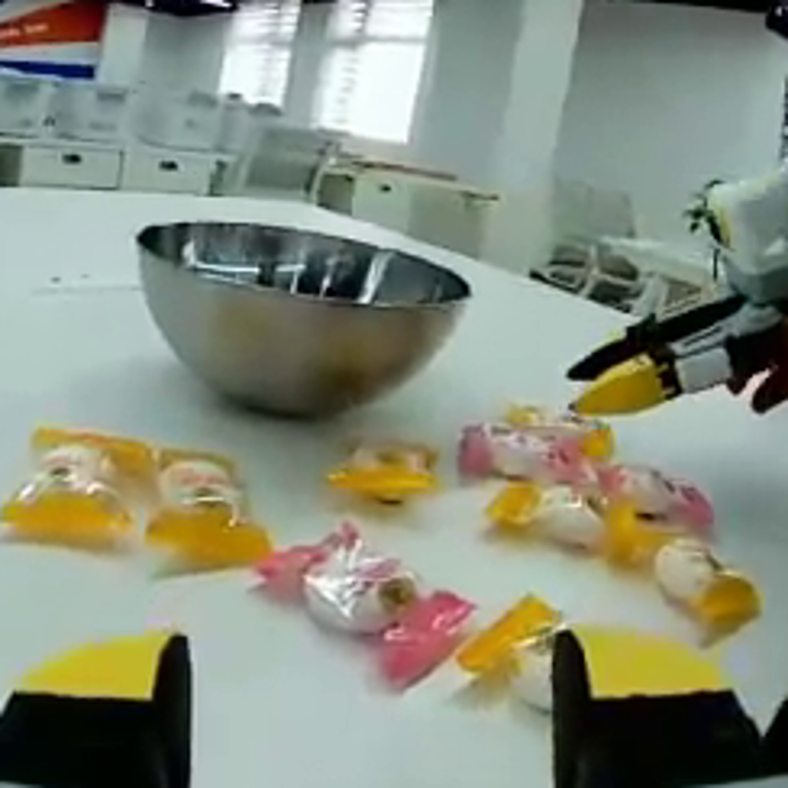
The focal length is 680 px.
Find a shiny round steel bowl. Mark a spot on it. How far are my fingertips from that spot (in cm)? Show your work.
Where the fingertips would meet: at (360, 575), depth ≈ 12.4 cm
Shiny round steel bowl: at (305, 324), depth ≈ 31.6 cm
Ahead = object depth - fingertip depth = 31.6 - 12.4 = 19.2 cm
Right of the fingertips ≈ -2.9 cm
Down from the fingertips ≈ -4.5 cm
Distance = sqrt(ahead^2 + right^2 + down^2) = sqrt(19.2^2 + (-2.9)^2 + (-4.5)^2) = 19.9 cm
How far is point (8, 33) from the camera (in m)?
6.322
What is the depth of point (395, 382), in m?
0.370
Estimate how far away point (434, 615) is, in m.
0.224
